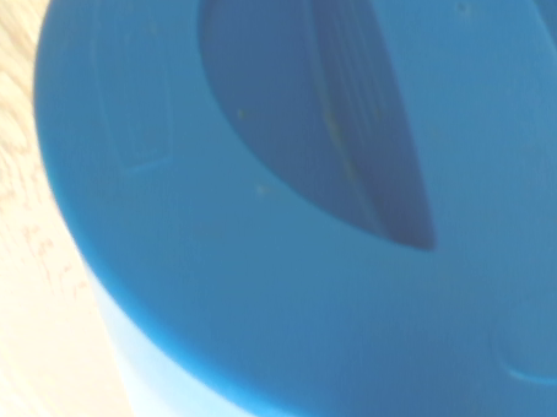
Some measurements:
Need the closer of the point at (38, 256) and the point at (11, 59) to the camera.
the point at (11, 59)
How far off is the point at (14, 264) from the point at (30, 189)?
roughly 0.040 meters
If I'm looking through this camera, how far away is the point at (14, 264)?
roughly 0.350 meters
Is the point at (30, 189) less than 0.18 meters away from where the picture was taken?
no
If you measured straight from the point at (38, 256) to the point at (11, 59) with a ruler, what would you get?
roughly 0.096 meters
